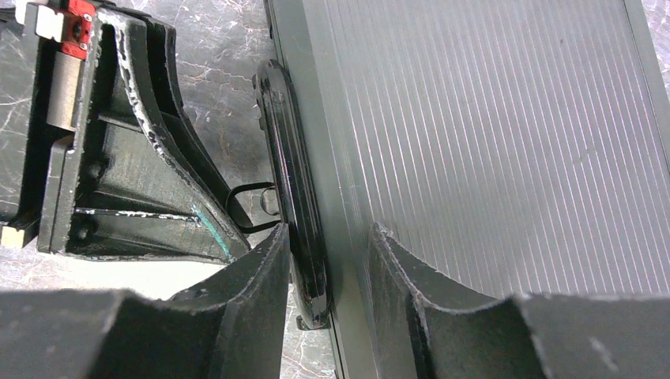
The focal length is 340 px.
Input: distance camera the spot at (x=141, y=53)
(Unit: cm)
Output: 12.4 centimetres.
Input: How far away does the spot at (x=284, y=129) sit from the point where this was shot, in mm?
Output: 153 millimetres.
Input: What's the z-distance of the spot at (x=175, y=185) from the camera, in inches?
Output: 6.0 inches.
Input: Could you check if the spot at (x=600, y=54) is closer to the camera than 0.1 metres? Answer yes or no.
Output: No.
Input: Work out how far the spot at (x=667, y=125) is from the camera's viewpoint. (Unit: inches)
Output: 7.1 inches.
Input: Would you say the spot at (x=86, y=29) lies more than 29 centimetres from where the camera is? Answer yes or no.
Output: No.
